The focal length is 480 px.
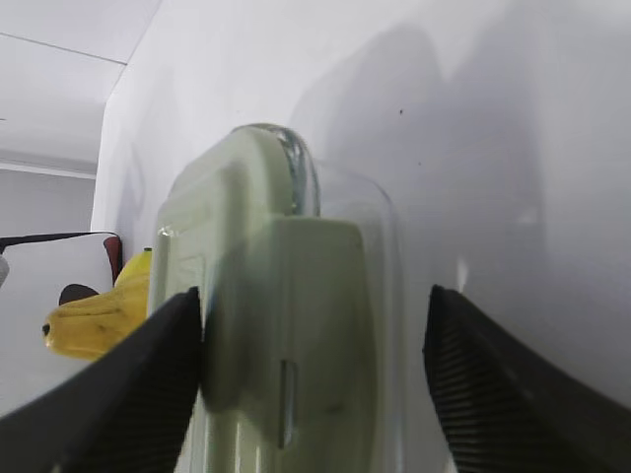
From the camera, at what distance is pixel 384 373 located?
0.152 meters

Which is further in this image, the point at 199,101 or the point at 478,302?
the point at 199,101

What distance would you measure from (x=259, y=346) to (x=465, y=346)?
0.044m

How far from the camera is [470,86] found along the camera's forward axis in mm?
134

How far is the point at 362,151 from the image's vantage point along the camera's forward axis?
176 mm

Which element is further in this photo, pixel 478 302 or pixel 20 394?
pixel 20 394

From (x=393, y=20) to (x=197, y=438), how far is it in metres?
0.144

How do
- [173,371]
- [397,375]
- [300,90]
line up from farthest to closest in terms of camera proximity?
[300,90] > [397,375] > [173,371]

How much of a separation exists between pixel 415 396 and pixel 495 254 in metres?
0.049

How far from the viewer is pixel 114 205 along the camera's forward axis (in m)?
0.662

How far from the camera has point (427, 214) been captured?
14.3cm

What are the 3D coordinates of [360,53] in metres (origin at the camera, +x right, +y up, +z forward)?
(0.016, 0.063, 0.185)

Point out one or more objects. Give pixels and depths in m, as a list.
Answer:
- lunch box [286,326]: 0.105 m

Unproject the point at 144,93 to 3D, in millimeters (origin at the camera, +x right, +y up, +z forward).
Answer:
(-206, 149, 578)

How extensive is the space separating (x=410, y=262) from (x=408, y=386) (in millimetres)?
36

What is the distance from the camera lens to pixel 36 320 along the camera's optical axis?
18.10 inches

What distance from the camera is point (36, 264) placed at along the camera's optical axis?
20.23 inches

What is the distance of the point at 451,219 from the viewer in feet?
0.443
